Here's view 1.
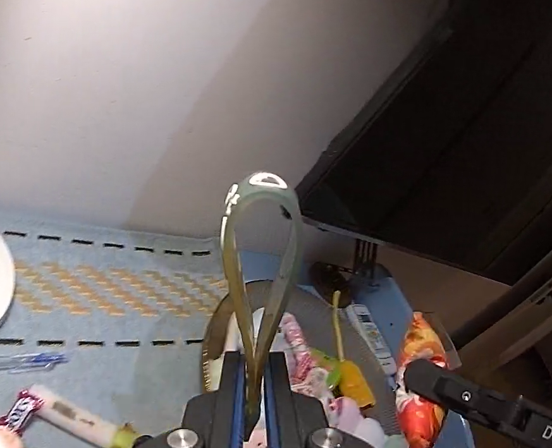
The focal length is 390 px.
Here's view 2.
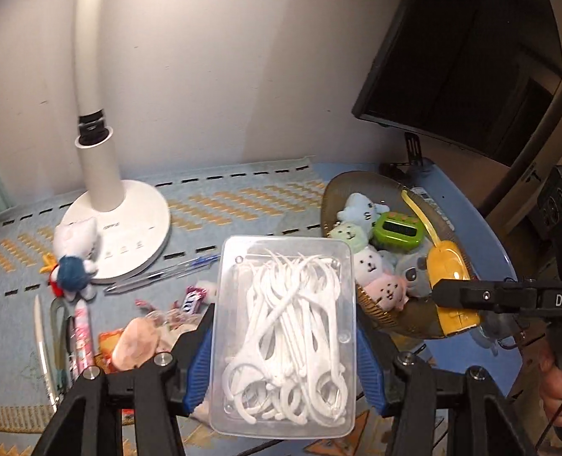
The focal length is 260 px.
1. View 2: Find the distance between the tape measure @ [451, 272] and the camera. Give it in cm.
14.9 cm.
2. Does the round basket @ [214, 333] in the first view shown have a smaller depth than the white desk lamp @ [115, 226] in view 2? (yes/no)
No.
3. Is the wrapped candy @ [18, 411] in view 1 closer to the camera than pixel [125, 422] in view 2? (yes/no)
No.
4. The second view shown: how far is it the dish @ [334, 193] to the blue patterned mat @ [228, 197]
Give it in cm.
15.1 cm.
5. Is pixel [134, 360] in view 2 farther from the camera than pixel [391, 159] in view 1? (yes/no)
No.
